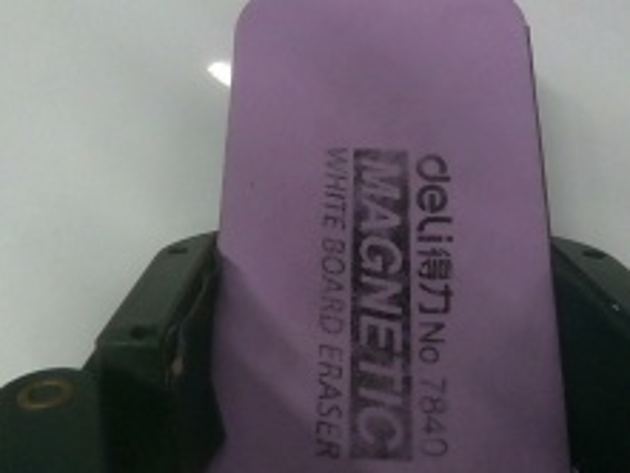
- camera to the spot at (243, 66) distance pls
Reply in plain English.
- It's 9.2 cm away.
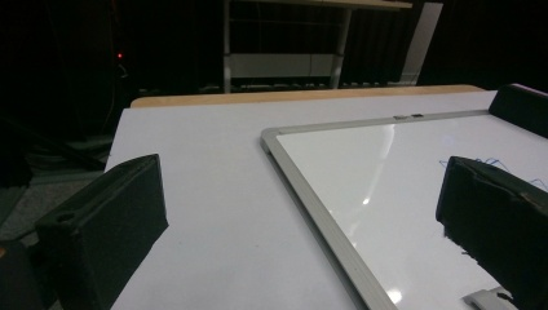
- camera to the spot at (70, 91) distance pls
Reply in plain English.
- It's 133.3 cm away.
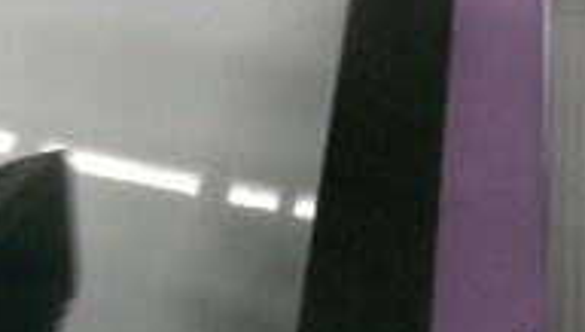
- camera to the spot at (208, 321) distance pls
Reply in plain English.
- It's 12.8 cm away.
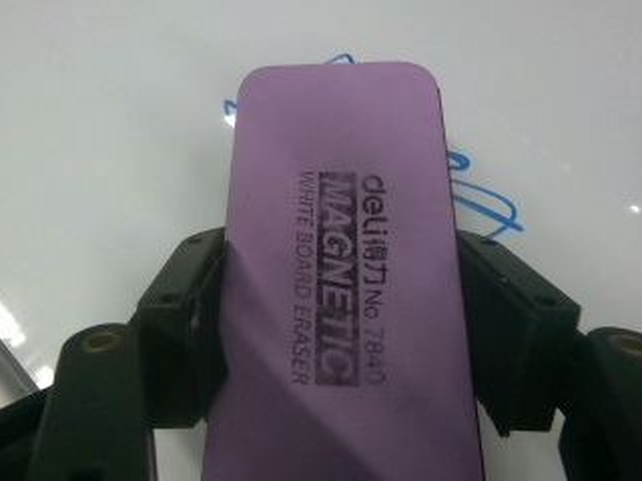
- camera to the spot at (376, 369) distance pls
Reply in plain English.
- It's 7.6 cm away.
